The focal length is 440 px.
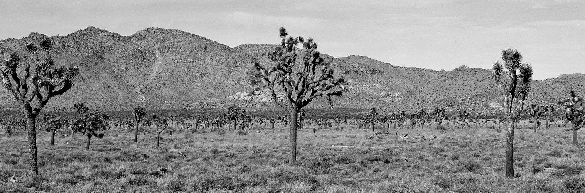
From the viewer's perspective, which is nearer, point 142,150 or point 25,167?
point 25,167

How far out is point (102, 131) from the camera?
68.3 meters

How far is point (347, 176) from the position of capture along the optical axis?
1930 cm

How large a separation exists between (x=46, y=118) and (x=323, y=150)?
40.5 meters

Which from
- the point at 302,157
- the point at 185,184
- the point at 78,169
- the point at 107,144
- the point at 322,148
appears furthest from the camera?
the point at 107,144

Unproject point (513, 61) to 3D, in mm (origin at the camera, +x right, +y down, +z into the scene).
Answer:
(8683, -1373, 17280)

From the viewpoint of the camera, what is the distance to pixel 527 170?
20243 millimetres

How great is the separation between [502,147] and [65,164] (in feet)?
98.1

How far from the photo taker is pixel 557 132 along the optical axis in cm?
5208

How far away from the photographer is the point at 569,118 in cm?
3412

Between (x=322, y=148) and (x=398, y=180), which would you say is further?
(x=322, y=148)

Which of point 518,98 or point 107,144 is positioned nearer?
point 518,98

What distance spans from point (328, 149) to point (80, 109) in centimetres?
3632

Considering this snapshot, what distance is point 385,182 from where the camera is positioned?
16.2 m

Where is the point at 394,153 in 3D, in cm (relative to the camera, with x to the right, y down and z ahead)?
(683, 379, 2940)

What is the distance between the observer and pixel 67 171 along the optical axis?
1910cm

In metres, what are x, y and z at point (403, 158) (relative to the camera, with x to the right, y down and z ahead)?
(6.54, 3.62, 25.81)

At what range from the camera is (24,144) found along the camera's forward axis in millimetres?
40597

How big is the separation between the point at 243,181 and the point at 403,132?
50.4 metres

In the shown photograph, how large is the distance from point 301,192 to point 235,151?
19.3 m

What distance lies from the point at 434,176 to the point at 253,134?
4416 centimetres

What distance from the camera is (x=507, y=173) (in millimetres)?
17763

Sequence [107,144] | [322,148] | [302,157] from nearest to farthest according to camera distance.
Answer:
[302,157] → [322,148] → [107,144]
